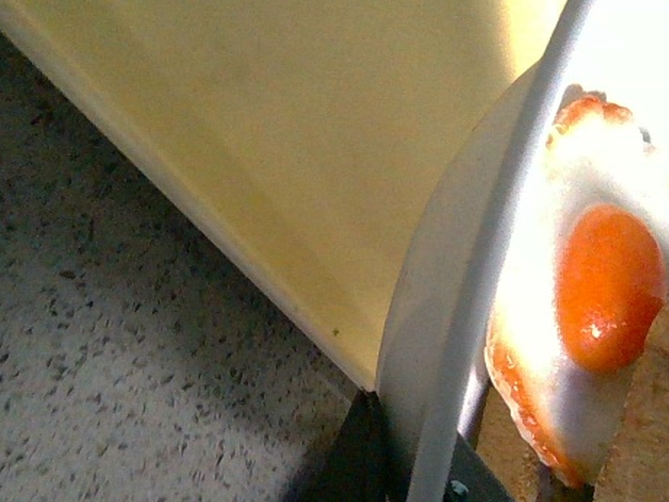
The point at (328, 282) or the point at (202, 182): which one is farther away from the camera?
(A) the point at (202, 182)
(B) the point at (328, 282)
(B)

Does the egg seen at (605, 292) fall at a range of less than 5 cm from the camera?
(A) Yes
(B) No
(B)

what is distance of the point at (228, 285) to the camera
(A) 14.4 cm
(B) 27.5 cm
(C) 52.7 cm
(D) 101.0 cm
(A)

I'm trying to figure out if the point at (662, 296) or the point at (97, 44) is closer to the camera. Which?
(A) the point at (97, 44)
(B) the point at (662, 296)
(A)

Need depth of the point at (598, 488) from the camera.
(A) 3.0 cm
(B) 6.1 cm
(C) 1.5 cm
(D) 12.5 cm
(D)

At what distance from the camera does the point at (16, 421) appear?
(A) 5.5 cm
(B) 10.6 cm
(B)

